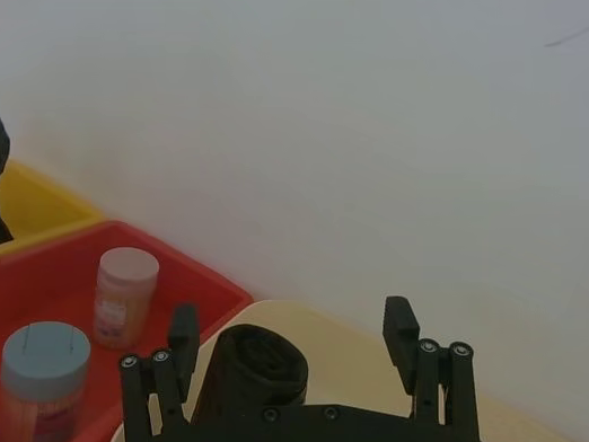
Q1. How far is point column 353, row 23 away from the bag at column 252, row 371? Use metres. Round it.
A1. 0.27

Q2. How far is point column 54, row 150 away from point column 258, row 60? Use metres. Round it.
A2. 0.27

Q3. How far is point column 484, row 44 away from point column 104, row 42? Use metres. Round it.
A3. 0.34

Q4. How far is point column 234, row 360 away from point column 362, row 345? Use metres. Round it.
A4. 0.22

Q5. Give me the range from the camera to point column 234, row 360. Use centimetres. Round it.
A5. 20

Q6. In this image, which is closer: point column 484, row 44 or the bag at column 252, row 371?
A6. bag at column 252, row 371

